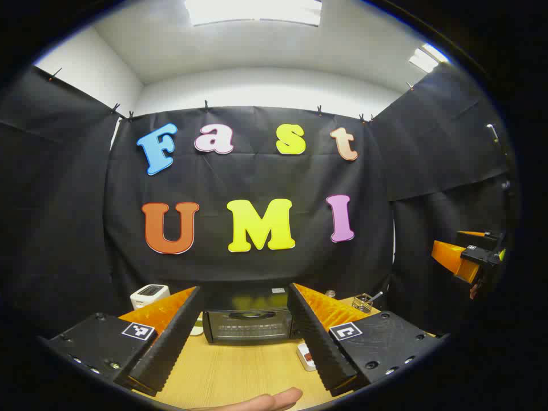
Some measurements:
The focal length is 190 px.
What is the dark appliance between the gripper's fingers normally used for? It is normally used for baking, toasting or heating food.
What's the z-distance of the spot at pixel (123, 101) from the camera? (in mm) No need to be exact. 907 mm.
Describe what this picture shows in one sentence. A wide-angle view past two black and orange gripper fingers shows a wooden tabletop with a dark oven on it, a hand at the bottom edge, and colourful letters reading "Fast UMI" on a black curtain behind.
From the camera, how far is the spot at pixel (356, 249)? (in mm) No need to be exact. 955 mm.
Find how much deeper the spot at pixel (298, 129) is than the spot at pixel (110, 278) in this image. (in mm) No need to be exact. 457 mm.
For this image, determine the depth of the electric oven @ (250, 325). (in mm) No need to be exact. 471 mm.
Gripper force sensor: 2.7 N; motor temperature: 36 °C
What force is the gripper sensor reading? 2.7 N
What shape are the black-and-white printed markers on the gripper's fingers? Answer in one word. Square
